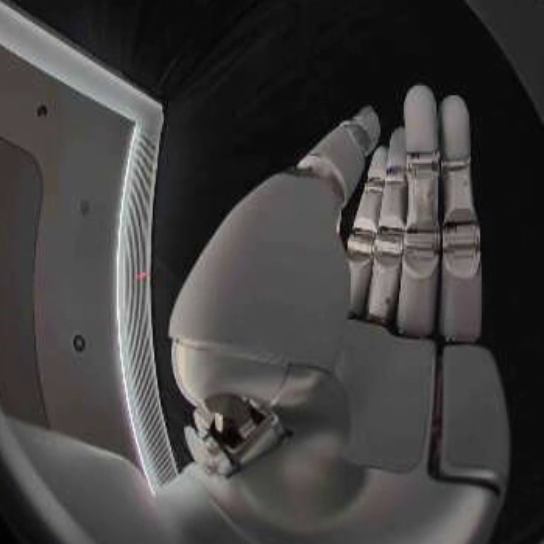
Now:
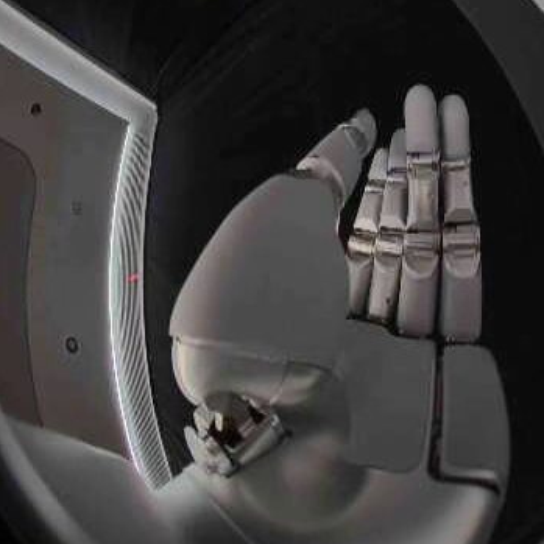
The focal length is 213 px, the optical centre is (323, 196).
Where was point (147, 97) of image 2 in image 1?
[153, 97]
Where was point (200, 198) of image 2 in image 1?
[206, 197]
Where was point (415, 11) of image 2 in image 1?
[419, 6]
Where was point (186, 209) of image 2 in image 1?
[192, 208]
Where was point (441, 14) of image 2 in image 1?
[446, 9]
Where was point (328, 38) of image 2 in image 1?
[332, 34]
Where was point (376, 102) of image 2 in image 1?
[379, 99]
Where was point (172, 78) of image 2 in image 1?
[177, 79]
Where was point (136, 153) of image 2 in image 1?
[142, 154]
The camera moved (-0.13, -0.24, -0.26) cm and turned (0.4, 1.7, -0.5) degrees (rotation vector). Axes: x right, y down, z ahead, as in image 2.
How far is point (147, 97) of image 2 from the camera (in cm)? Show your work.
Same point in image 1: (153, 97)
Lens distortion: too large to triangulate
Depth ≈ 143.7 cm
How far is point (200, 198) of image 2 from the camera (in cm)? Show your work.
Same point in image 1: (206, 197)
Lens distortion: too large to triangulate
Depth ≈ 94.8 cm
